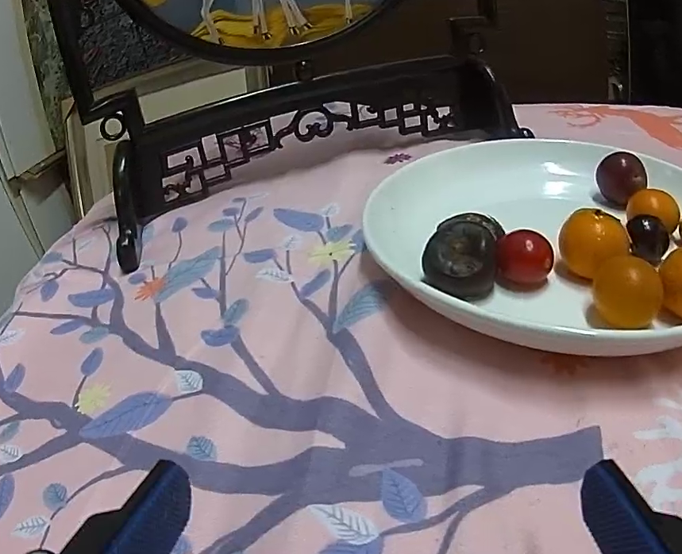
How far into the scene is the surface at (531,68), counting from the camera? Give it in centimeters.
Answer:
102.7cm
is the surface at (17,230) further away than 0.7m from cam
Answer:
yes
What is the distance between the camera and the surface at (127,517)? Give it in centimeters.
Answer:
8.2cm
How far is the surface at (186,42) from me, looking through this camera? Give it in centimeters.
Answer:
36.8cm
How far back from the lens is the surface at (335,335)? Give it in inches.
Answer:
10.1in
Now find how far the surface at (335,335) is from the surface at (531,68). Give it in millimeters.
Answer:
1038mm
